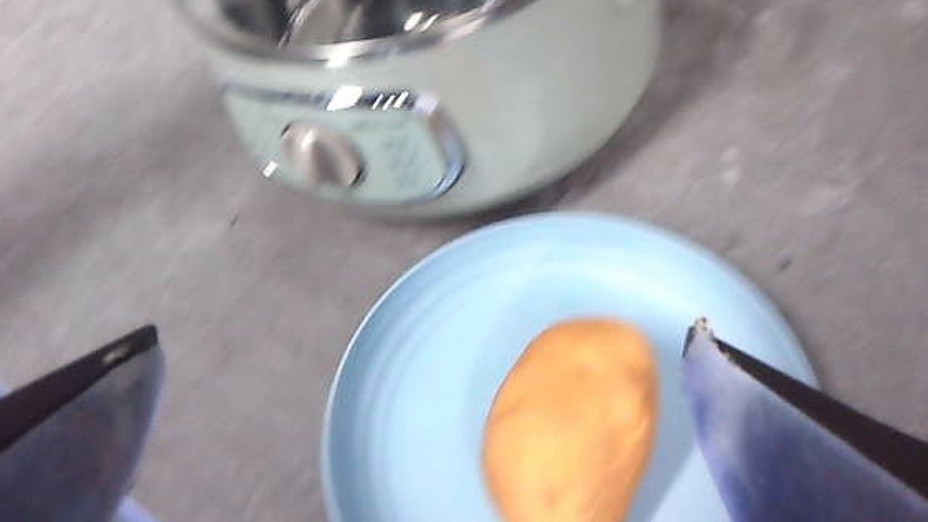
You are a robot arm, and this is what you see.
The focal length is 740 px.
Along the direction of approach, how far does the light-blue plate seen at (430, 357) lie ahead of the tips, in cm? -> Approx. 19.2 cm.
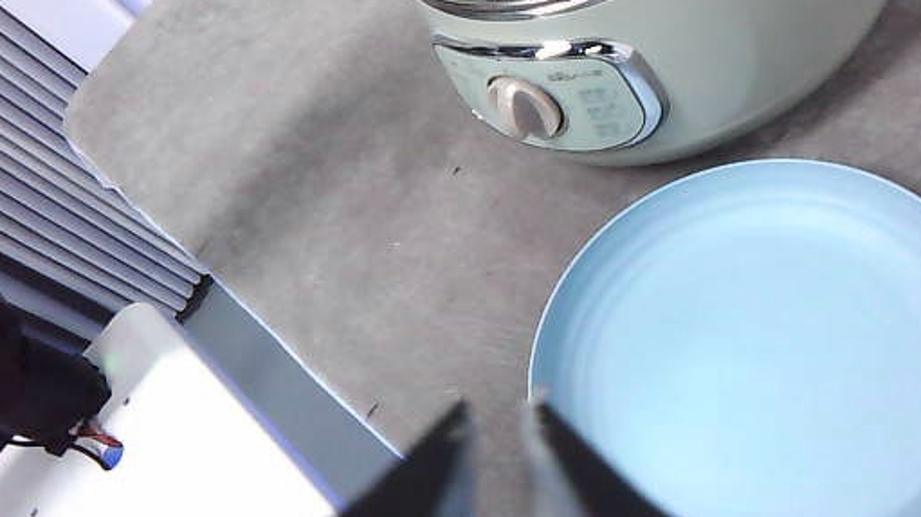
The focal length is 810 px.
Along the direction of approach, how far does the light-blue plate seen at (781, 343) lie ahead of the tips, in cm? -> Approx. 21.0 cm.
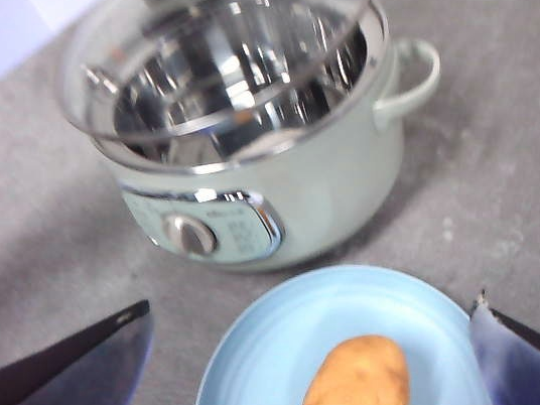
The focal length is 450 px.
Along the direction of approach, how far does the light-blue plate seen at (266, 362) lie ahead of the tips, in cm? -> Approx. 16.2 cm.
